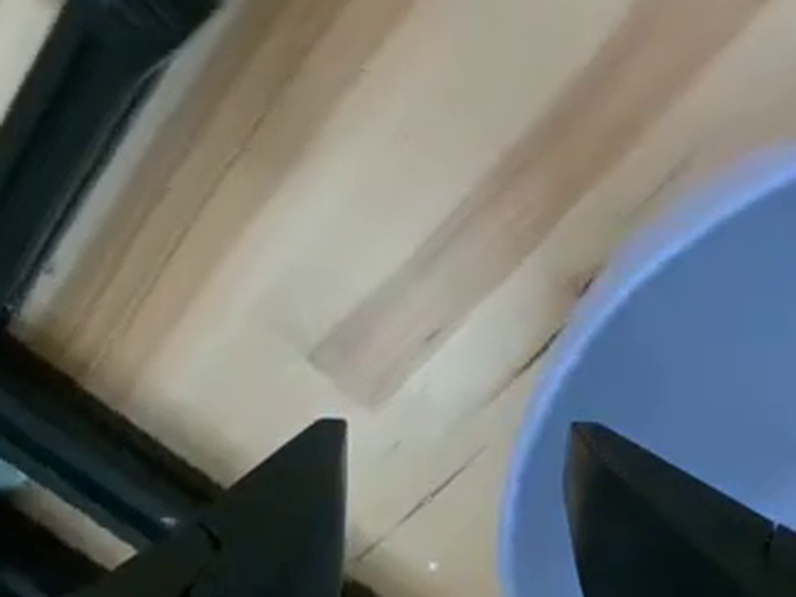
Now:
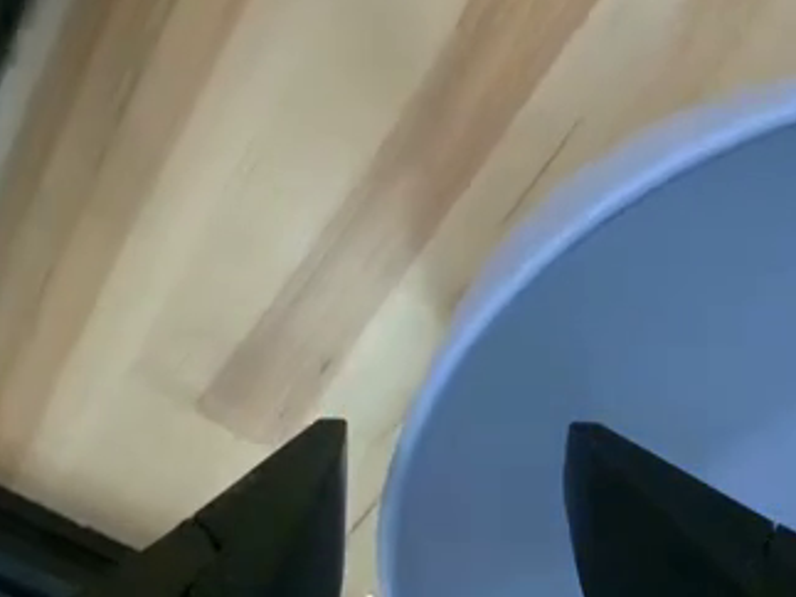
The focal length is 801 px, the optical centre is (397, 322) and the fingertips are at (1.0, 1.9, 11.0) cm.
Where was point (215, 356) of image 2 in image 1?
[337, 311]
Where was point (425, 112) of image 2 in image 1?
[571, 105]
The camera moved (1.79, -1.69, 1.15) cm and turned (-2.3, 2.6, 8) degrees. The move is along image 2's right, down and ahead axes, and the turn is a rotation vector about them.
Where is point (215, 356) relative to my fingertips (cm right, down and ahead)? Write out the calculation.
In image 1: (337, 311)
Lens distortion: small
Corrected for the turn = (337, 311) rotated by (2.3, -2.6, -8) degrees = (297, 290)
Parallax in x = 297 - 215 = 82 px
Pixels from centre = 297 - 397 = -100 px
Depth = (focal length · move right - pixels from centre · move ahead) / parallax = (801 · 1.79 - (-100) · 1.15) / 82 = (1433.79 - (-115)) / 82 = 1548.79 / 82 = 18.9 cm
Right of the camera = (x - centre x) · depth / focal length = (215 - 397) · 18.9 / 801 = -4.3 cm
Down from the camera = (y - centre y) · depth / focal length = (356 - 322) · 18.9 / 801 = 0.8 cm
Offset = (right, down, depth) - fingertips = (-4.3, 0.8, 18.9) - (1.0, 1.9, 11.0) = (-5.3, -1.1, 7.9) cm
Would the fingertips close on that exact spot? no
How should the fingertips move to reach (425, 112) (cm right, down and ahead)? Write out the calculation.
In image 1: (571, 105)
Lens distortion: small
Corrected for the turn = (571, 105) rotated by (2.3, -2.6, -8) degrees = (501, 52)
Parallax in x = 501 - 425 = 76 px
Pixels from centre = 501 - 397 = 104 px
Depth = (focal length · move right - pixels from centre · move ahead) / parallax = (801 · 1.79 - 104 · 1.15) / 76 = (1433.79 - 119.6) / 76 = 1314.19 / 76 = 17.3 cm
Right of the camera = (x - centre x) · depth / focal length = (425 - 397) · 17.3 / 801 = 0.6 cm
Down from the camera = (y - centre y) · depth / focal length = (112 - 322) · 17.3 / 801 = -4.5 cm
Offset = (right, down, depth) - fingertips = (0.6, -4.5, 17.3) - (1.0, 1.9, 11.0) = (-0.4, -6.4, 6.3) cm
Would the fingertips close on that exact spot? no
